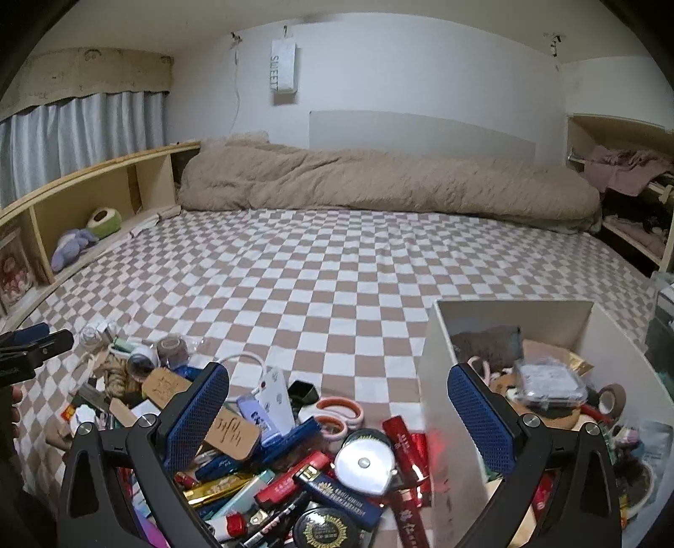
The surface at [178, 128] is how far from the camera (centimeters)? ~105.2cm
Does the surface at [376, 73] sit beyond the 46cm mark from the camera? yes
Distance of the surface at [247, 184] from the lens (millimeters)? ~908mm
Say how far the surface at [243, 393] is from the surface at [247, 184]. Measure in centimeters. ~85.9cm
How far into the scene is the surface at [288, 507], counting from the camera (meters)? ~0.151m
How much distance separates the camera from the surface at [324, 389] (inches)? ~11.4in
